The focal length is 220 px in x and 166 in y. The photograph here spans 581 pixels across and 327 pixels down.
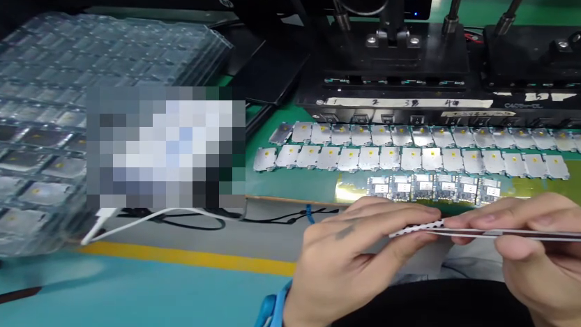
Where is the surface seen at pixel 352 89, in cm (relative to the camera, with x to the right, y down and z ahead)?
(5.3, -9.7, 21.1)

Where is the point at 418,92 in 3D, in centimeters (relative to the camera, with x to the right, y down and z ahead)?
(11.2, -9.2, 18.0)

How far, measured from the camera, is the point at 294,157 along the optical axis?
0.271 m

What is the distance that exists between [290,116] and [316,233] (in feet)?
0.621

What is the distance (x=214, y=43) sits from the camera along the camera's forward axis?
33.8 centimetres

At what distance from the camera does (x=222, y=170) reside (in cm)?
33.5

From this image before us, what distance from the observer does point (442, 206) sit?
0.592ft

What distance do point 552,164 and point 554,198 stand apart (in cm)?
14.2

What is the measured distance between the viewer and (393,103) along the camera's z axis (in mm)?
189

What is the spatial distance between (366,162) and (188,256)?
1086 mm

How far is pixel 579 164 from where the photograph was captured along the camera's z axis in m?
0.125

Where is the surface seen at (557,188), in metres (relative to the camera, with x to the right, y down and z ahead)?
(0.250, 0.042, 0.133)

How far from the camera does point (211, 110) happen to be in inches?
12.52

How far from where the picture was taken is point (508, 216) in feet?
0.275

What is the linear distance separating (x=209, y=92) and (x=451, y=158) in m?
0.293

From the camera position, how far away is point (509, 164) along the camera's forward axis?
0.159 meters

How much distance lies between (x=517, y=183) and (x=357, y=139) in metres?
0.186

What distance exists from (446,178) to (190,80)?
0.336 metres

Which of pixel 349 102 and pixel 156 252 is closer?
pixel 349 102
